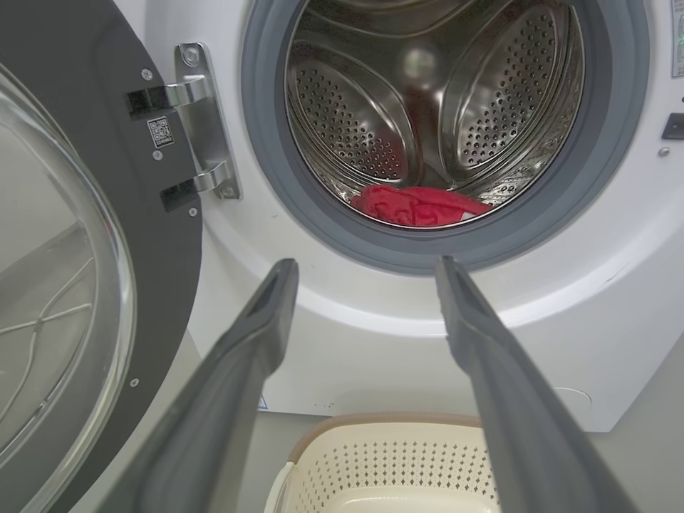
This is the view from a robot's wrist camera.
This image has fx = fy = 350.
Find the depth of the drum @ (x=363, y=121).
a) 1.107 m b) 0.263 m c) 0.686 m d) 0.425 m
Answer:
c
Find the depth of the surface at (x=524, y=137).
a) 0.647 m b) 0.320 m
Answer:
a
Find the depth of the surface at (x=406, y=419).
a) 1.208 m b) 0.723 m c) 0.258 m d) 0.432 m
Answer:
d
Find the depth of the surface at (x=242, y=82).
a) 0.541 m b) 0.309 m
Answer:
b
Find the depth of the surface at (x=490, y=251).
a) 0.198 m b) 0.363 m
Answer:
b
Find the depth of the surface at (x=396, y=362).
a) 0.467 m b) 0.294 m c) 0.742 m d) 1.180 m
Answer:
a
